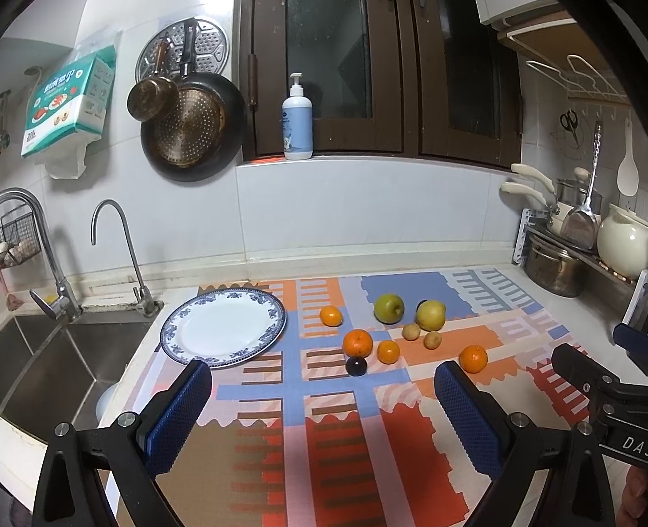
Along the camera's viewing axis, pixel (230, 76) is forty-one centimetres out.
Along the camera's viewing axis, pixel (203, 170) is forty-six centimetres out.
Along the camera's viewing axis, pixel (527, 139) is fifty-five centimetres out.
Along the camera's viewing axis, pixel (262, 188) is fifty-one centimetres out.
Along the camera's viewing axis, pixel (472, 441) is six centimetres out.
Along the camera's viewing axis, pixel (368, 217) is fifty-seven centimetres out.
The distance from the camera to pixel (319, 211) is fifty-five centimetres.
